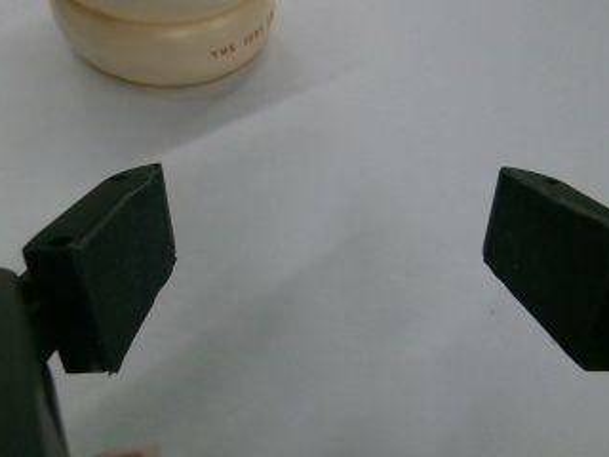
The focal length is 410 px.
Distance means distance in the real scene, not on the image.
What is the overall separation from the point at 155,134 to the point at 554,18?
0.882 feet

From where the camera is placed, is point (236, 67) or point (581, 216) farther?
point (236, 67)

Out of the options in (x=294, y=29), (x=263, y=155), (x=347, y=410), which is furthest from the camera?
(x=294, y=29)

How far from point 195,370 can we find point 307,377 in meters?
0.04

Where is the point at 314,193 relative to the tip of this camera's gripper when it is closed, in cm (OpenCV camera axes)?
(-0.1, -1.0, 6.8)

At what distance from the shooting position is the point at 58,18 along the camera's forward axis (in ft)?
0.58

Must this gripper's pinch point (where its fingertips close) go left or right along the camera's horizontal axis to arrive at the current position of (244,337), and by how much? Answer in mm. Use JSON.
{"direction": "left", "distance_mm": 26}

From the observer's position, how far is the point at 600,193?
197mm

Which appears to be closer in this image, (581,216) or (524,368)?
(581,216)

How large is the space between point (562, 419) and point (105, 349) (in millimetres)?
147

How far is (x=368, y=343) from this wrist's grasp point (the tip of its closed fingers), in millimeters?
61

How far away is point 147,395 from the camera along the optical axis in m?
0.13

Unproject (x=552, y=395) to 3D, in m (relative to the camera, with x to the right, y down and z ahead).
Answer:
(0.088, 0.059, 0.144)

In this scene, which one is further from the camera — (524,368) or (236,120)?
(236,120)

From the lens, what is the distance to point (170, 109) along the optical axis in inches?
7.48

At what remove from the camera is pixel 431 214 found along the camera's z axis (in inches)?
7.02

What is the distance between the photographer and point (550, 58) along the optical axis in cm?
24.9

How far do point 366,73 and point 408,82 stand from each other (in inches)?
0.91

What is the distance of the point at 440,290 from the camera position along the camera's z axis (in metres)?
0.16

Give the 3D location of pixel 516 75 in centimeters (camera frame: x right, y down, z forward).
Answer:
(12.2, -8.8, 23.6)

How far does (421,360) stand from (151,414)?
3.55 inches

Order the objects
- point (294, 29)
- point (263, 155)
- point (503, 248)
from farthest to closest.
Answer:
1. point (294, 29)
2. point (263, 155)
3. point (503, 248)

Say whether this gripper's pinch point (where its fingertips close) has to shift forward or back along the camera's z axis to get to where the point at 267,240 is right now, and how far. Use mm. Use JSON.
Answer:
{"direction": "forward", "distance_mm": 53}

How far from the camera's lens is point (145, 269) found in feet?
0.29

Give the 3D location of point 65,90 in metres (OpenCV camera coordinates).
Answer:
(-0.109, -0.063, 0.188)

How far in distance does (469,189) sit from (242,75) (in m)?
0.12

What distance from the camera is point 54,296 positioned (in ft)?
0.23
